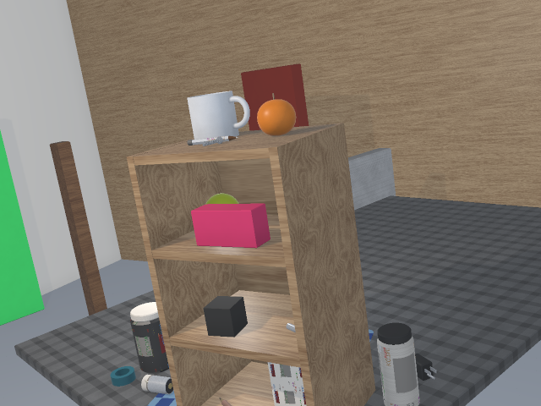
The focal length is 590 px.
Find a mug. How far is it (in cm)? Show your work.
Location: (216, 115)
Endpoints: (216, 93), (223, 135)
Size in pixels = sqrt((223 - 216)^2 + (135 - 93)^2) = 43 px
Real size: about 7.2 cm
Distance from the camera = focal length * real size / size in pixels = 590 * 7.2 / 43 = 98.8 cm
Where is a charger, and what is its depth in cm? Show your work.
Location: (424, 368)
Endpoints: (425, 358), (427, 379)
Size in pixels = sqrt((427 - 425)^2 + (379 - 358)^2) = 21 px
Real size: about 3.9 cm
Distance from the camera = focal length * real size / size in pixels = 590 * 3.9 / 21 = 109.6 cm
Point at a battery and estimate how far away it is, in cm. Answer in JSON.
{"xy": [157, 384], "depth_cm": 118.8}
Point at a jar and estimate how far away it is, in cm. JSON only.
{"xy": [149, 338], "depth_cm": 126.8}
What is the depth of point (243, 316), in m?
1.028
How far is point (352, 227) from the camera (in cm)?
101.4
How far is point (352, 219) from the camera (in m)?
1.017
